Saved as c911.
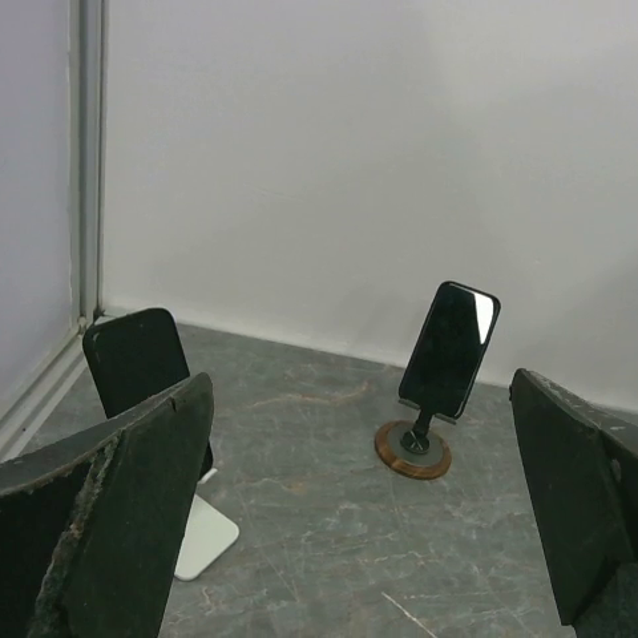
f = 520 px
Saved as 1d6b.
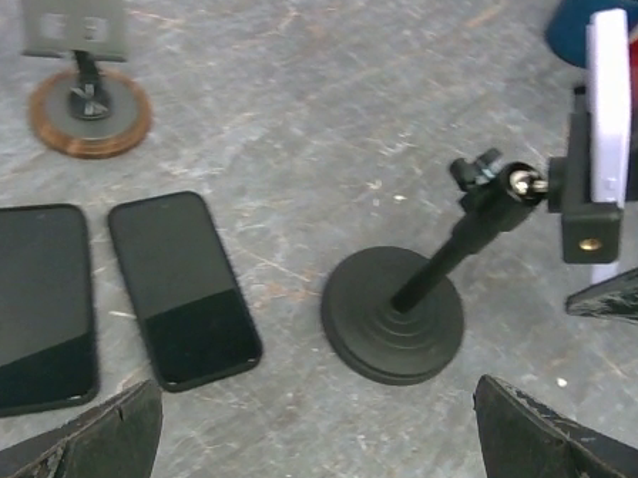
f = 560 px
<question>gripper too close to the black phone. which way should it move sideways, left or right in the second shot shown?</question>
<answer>right</answer>
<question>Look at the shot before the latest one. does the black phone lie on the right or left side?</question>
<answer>right</answer>
